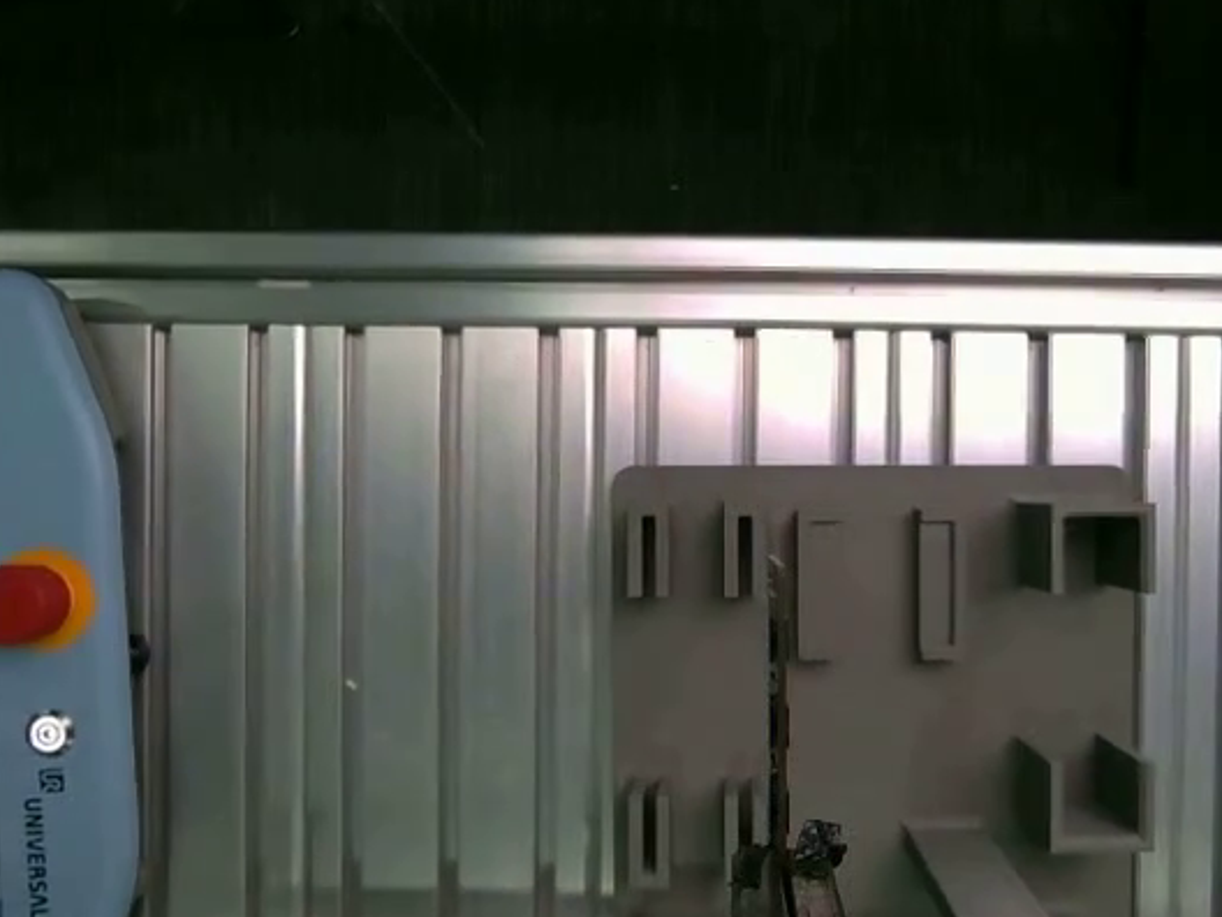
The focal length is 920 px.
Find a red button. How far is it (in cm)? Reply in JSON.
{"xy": [26, 600], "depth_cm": 31.6}
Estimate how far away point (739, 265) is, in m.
0.368
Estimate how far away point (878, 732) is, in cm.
36.5
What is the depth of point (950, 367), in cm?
37.2
